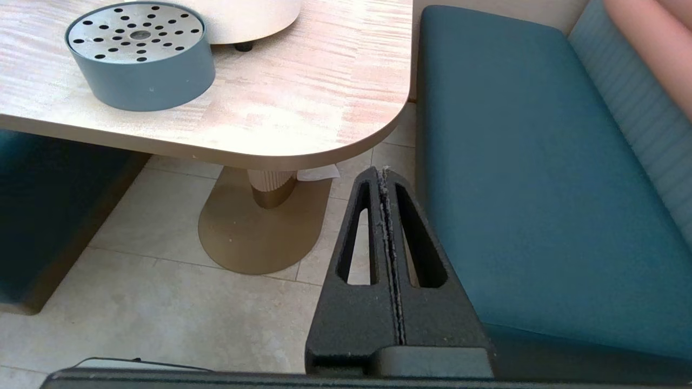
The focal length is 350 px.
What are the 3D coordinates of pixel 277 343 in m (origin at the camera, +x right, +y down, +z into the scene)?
(-0.177, 0.379, 0.892)

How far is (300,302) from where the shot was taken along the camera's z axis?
96.3cm

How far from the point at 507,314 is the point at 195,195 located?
97.3 cm

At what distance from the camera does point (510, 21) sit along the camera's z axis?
49.28 inches

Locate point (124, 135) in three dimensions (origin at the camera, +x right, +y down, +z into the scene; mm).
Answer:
(-196, -53, 306)

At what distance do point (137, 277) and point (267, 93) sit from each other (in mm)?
850

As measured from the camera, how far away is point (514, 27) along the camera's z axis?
48.18 inches

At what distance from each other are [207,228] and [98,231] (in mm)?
316

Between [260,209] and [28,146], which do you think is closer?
[28,146]

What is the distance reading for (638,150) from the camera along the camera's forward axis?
90.1 centimetres

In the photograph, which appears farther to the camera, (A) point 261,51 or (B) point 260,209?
(B) point 260,209

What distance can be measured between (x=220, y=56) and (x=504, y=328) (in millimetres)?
593

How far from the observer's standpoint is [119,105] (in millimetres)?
323

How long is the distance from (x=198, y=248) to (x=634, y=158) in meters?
1.201

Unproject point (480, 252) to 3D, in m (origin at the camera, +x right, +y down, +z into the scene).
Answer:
(0.247, 0.104, 0.638)

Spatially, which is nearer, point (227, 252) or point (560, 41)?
point (227, 252)

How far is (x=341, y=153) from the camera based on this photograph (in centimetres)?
32.7

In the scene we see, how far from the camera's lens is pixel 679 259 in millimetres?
684

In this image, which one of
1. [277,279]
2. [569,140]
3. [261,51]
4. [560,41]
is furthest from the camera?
[560,41]

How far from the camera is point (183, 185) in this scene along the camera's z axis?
1.169 m

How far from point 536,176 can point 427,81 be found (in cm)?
42.5

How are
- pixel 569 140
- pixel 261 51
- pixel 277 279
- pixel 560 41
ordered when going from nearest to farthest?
pixel 261 51, pixel 569 140, pixel 277 279, pixel 560 41

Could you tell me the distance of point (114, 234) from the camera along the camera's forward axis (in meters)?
1.036
